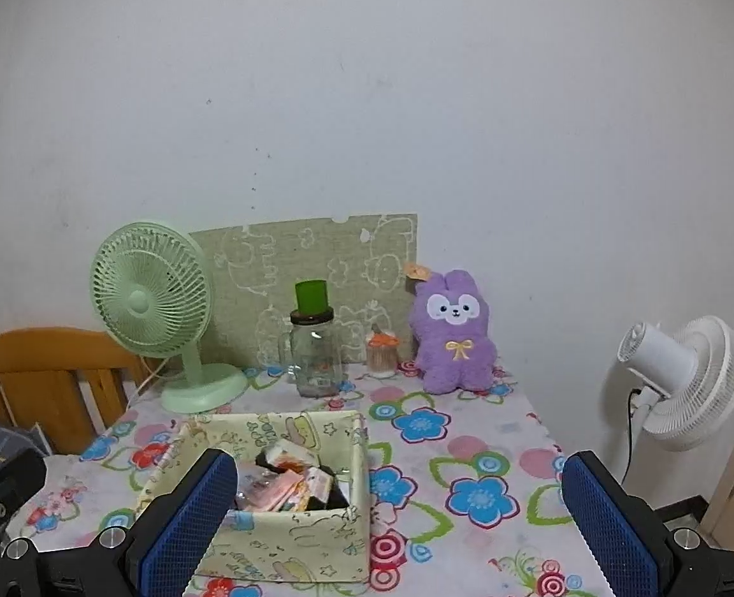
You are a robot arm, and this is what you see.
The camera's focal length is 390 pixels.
closer: the spot at (355,550) or the purple plush bunny at (453,330): spot at (355,550)
closer: the fabric basket at (299,536) or the white floor fan at (685,374): fabric basket
closer: the spot at (211,173) or the spot at (381,511): spot at (381,511)
closer: the spot at (91,502) or the spot at (402,57): spot at (91,502)
true distance the purple plush bunny at (453,330) to the fabric basket at (299,536) (cm): 43
viewer distance to the spot at (167,129) (cm): 66
the white floor fan at (685,374) ↔ the spot at (211,173) distance (cm): 98
